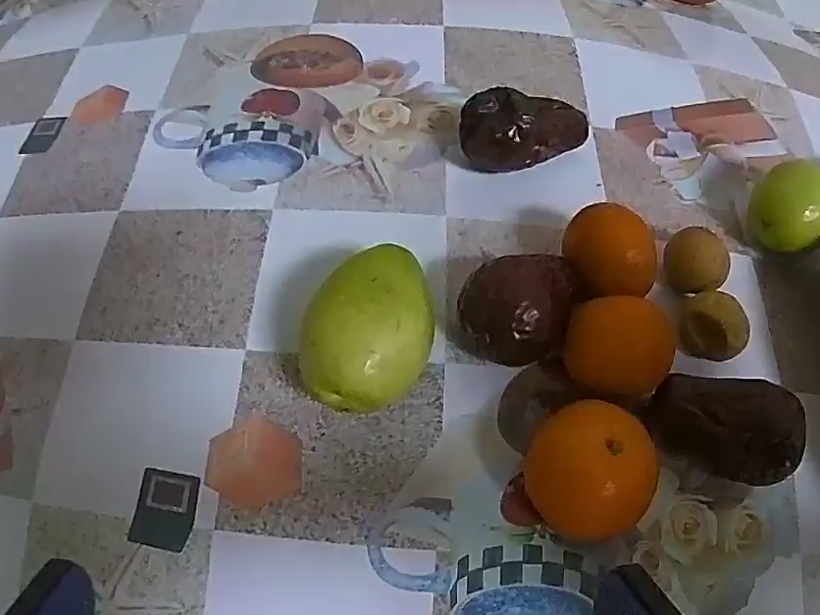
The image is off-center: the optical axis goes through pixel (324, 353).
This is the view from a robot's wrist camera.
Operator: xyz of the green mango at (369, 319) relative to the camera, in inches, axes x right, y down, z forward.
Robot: (0.3, -0.7, 6.4)
